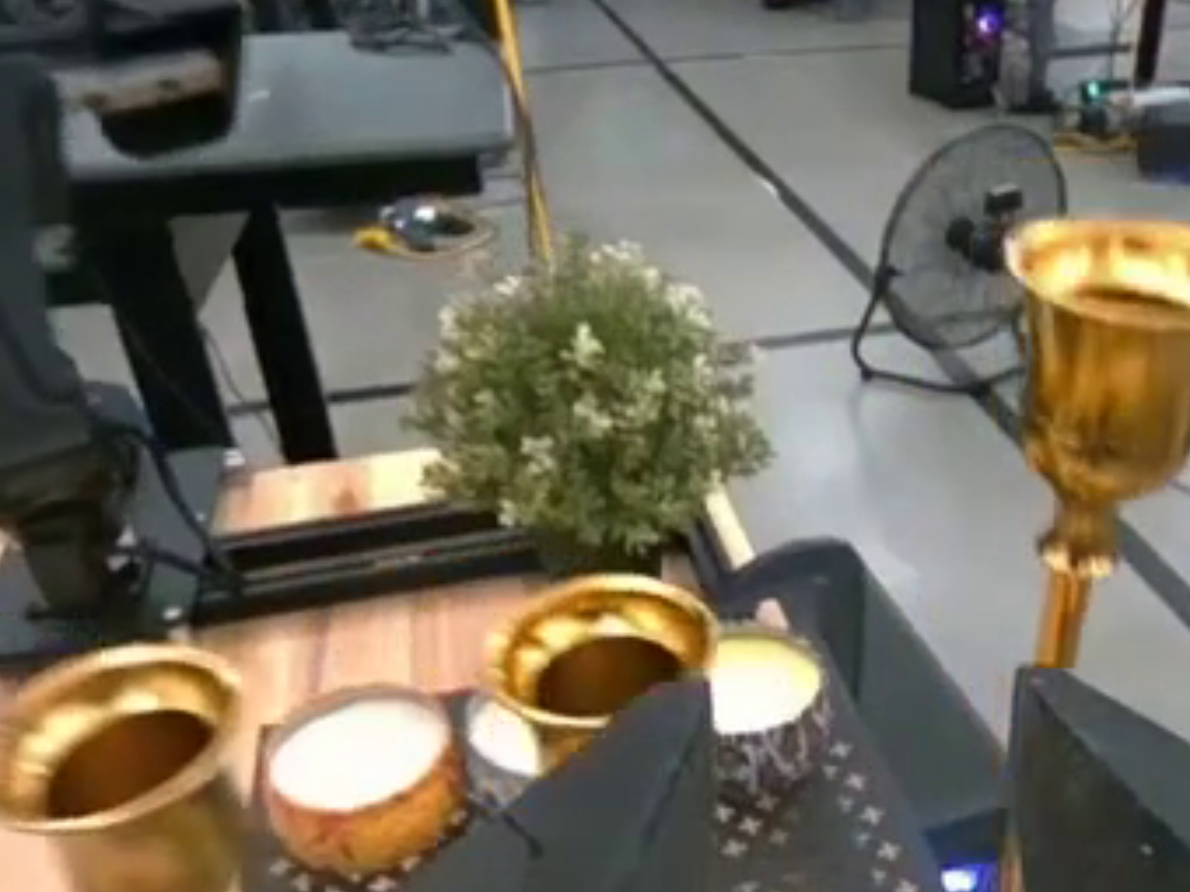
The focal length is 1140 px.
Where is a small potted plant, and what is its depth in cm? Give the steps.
Pixel: (582, 393)
Edge pixels: (472, 293), (691, 520)
Size in the image = sqrt((691 - 472)^2 + (520 - 293)^2) = 315 px
Real size ≈ 16.4 cm
Depth = focal length * real size / size in the image = 1140 * 16.4 / 315 = 59.4 cm
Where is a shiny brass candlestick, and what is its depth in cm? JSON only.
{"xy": [117, 725], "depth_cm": 15.2}
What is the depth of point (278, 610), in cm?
70.0
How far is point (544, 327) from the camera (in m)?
0.579
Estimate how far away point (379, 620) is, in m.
0.694
